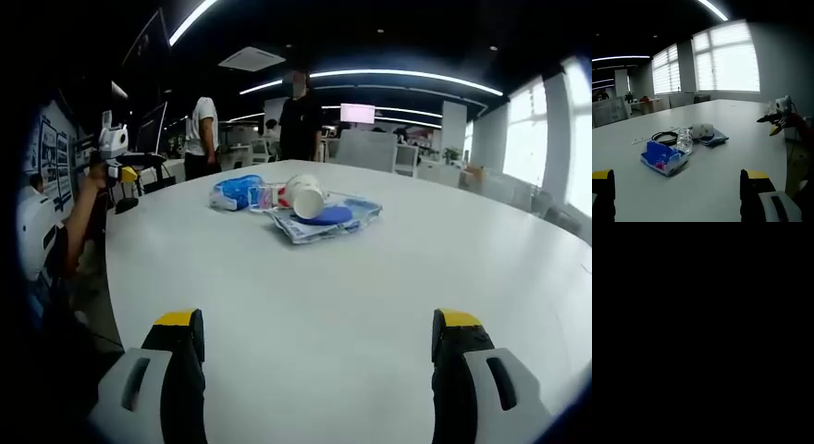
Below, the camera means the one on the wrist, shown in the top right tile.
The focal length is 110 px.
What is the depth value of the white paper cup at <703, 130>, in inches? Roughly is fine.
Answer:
17
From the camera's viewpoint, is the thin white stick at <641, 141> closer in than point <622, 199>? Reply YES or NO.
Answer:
NO.
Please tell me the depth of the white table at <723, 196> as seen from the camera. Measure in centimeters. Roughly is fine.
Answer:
19
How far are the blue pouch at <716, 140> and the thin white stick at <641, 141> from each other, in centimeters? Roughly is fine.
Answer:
34
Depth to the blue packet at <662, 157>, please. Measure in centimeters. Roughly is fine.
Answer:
26
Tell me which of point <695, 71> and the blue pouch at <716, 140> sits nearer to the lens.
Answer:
blue pouch at <716, 140>
